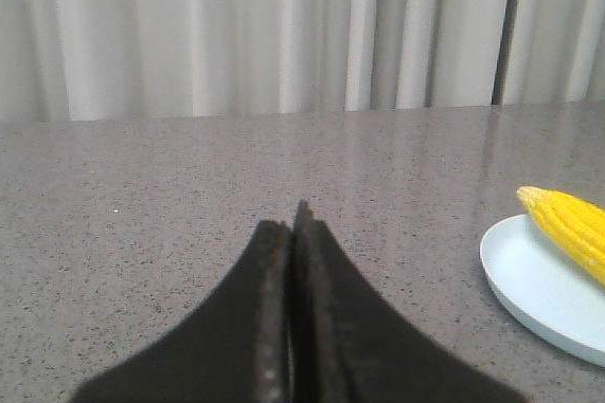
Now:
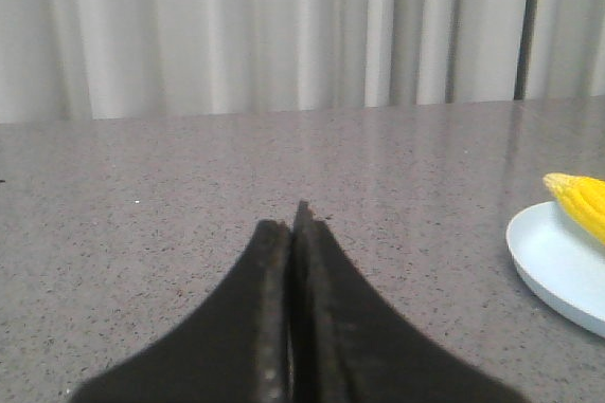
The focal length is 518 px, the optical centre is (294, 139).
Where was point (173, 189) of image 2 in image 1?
[152, 198]
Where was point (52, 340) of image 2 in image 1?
[29, 360]
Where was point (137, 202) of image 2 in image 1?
[116, 211]
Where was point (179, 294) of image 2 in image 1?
[158, 310]
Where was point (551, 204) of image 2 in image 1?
[524, 217]
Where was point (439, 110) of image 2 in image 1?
[418, 115]
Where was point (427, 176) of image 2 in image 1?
[405, 184]
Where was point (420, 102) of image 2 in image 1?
[399, 106]
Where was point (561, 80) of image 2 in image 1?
[537, 85]
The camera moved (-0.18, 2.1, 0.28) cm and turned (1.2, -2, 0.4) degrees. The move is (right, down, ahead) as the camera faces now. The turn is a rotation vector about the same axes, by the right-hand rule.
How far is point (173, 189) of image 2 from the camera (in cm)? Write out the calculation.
Match in image 1: (152, 198)
Lens distortion: small
With the camera's turn undone = (152, 198) rotated by (-1.2, 2, -0.4) degrees = (171, 209)
Disparity in y = 209 - 189 = 20 px
Pixels from centre = 209 - 139 = 70 px
Depth = (focal length × move down - pixels from centre × move ahead) / disparity = (518 × 2.1 - 70 × 0.28) / 20 = (1087.8 - 19.6) / 20 = 1068.2 / 20 = 53.4 cm
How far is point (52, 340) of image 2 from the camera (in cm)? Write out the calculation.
Match in image 1: (29, 360)
Lens distortion: small
With the camera's turn undone = (29, 360) rotated by (-1.2, 2, -0.4) degrees = (51, 371)
Disparity in y = 371 - 340 = 31 px
Pixels from centre = 371 - 139 = 232 px
Depth = (focal length × move down - pixels from centre × move ahead) / disparity = (518 × 2.1 - 232 × 0.28) / 31 = (1087.8 - 64.96) / 31 = 1022.84 / 31 = 33.0 cm
